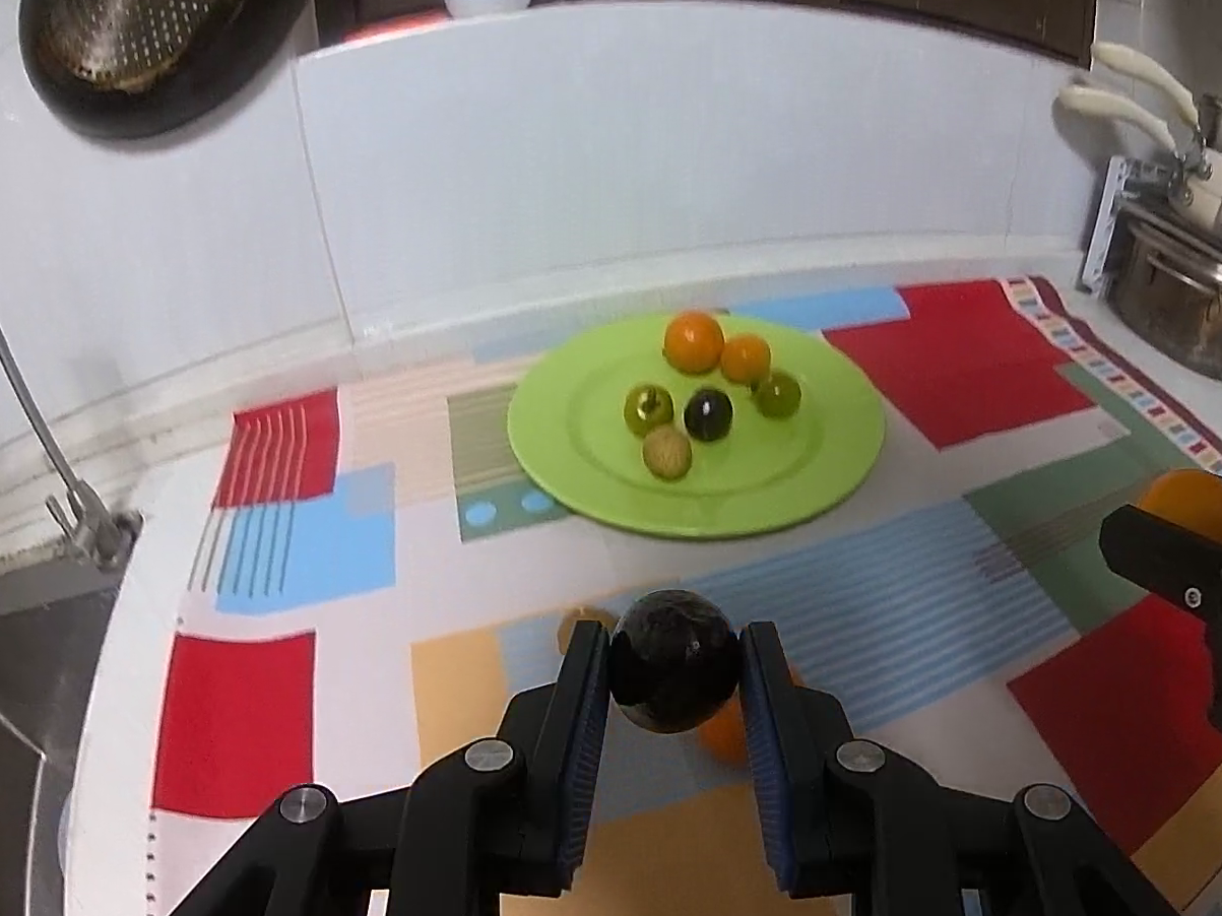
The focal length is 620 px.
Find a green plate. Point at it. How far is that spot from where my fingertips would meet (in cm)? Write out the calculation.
Where the fingertips would meet: pixel (672, 643), depth ≈ 13.1 cm
Green plate: pixel (773, 472), depth ≈ 33.4 cm
Forward = object depth - fingertip depth = 33.4 - 13.1 = 20.3 cm
Right of the fingertips ≈ 5.4 cm
Down from the fingertips ≈ -3.9 cm
Total distance = √(forward² + right² + down²) = √(20.3² + 5.4² + (-3.9)²) = 21.4 cm
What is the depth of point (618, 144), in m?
0.371
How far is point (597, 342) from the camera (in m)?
0.417
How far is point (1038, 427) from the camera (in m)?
0.374
